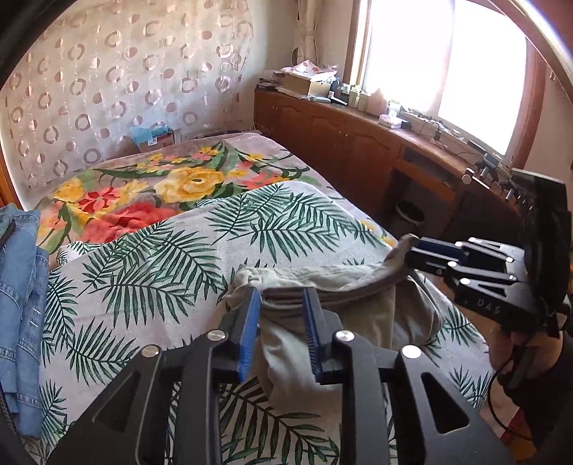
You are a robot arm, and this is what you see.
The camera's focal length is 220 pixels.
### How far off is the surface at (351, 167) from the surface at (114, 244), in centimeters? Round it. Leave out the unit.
131

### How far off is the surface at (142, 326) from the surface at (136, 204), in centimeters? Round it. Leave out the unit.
71

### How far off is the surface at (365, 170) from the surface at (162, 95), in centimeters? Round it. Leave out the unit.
158

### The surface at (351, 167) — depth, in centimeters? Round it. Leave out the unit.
128

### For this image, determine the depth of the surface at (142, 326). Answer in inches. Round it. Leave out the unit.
7

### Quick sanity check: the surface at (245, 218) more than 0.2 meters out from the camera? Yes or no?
Yes

